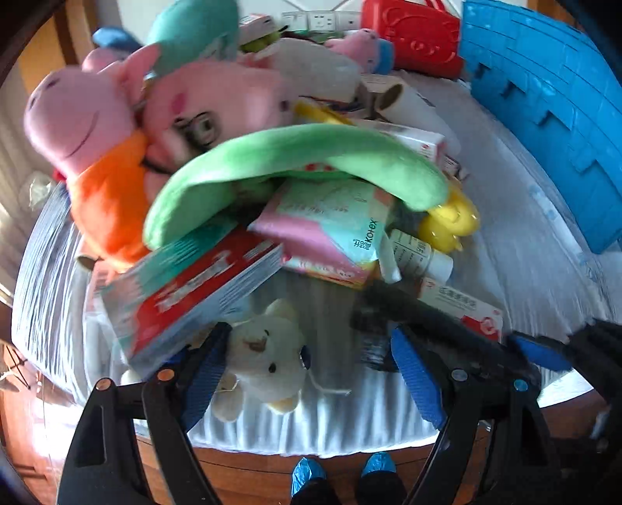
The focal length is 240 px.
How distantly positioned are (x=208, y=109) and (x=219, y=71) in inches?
1.28

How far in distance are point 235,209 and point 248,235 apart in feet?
0.089

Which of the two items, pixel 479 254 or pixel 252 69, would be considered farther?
pixel 479 254

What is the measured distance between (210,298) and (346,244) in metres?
0.081

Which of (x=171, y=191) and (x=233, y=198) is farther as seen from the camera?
(x=233, y=198)

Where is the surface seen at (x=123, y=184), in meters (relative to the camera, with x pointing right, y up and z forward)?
(-0.125, 0.052, 0.116)

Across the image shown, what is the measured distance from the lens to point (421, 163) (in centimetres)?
10.6

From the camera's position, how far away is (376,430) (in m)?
0.120

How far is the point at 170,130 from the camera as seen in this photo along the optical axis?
0.418ft

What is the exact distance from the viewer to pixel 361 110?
227 millimetres

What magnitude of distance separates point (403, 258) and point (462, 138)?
0.955 feet

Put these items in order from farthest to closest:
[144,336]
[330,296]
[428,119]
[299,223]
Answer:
[428,119]
[330,296]
[299,223]
[144,336]

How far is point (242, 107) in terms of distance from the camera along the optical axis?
0.126 m

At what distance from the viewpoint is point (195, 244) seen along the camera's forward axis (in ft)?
0.421

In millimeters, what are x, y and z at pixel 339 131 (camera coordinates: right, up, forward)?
(11, 52, 84)

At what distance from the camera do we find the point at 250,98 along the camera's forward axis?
0.123 meters

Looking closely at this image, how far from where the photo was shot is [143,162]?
4.89 inches

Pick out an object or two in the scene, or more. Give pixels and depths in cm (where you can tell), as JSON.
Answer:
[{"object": "red-and-teal box", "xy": [187, 299], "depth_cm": 10.3}, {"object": "white teddy bear", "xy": [266, 356], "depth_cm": 10.0}, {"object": "striped cloth", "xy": [331, 424], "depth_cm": 12.4}, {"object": "green plush", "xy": [288, 171]}]
